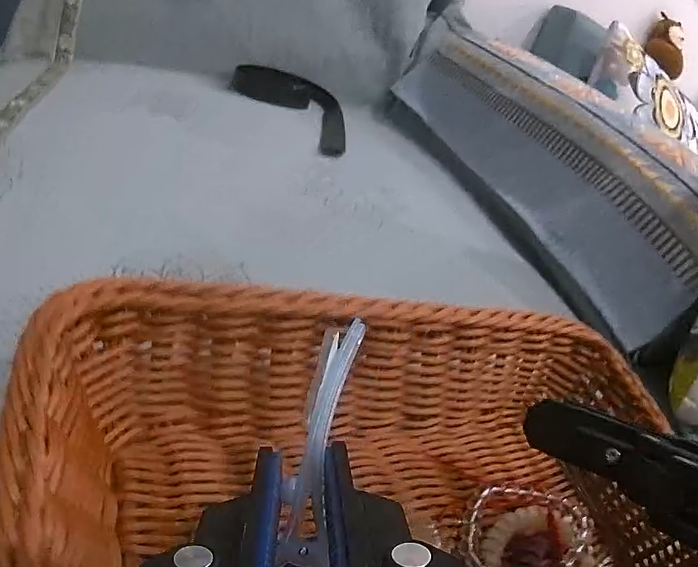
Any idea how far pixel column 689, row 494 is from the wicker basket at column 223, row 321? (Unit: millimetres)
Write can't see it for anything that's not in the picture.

165

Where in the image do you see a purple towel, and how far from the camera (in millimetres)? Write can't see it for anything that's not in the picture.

can't see it

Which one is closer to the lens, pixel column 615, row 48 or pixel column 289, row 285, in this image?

pixel column 289, row 285

